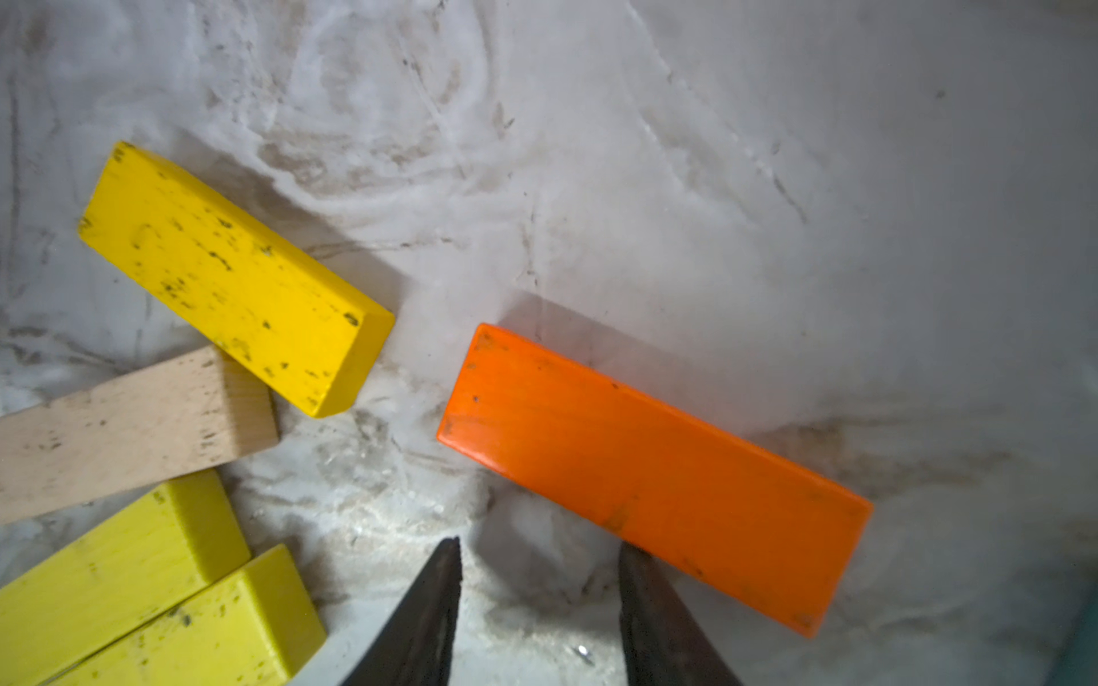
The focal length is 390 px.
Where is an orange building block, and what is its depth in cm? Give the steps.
Pixel: (654, 475)
Opposite edges: (458, 378), (844, 571)
Apparent span = √((844 − 458)² + (571 − 378)²) = 432 px
Physical span ≈ 8.8 cm
Distance from the camera = focal length × physical span ÷ apparent span = 390 × 8.8 ÷ 432 = 7.9 cm
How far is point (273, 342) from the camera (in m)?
0.099
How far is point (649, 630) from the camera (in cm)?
7.0
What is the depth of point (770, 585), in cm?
7.8
